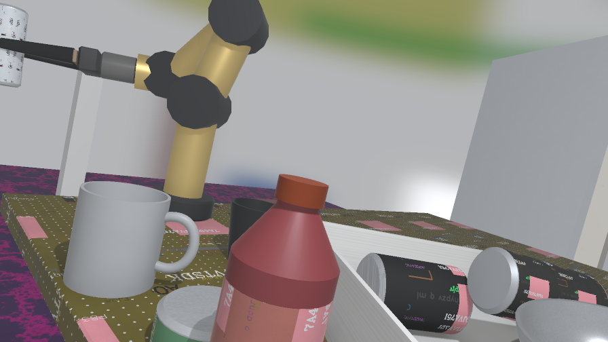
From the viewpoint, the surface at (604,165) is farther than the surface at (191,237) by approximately 1826 mm.
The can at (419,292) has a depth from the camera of 393 mm.
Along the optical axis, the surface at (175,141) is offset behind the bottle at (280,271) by 462 mm.
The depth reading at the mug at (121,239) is 346 mm.
